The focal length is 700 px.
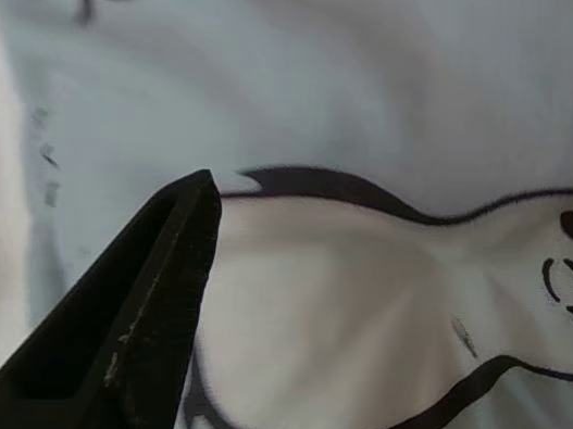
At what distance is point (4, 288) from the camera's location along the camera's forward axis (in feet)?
1.434

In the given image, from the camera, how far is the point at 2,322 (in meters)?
0.432

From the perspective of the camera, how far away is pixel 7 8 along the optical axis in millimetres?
485

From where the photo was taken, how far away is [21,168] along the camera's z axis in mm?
453

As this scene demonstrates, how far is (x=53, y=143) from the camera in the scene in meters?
0.448

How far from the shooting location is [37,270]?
17.03 inches

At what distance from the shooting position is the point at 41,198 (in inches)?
17.47
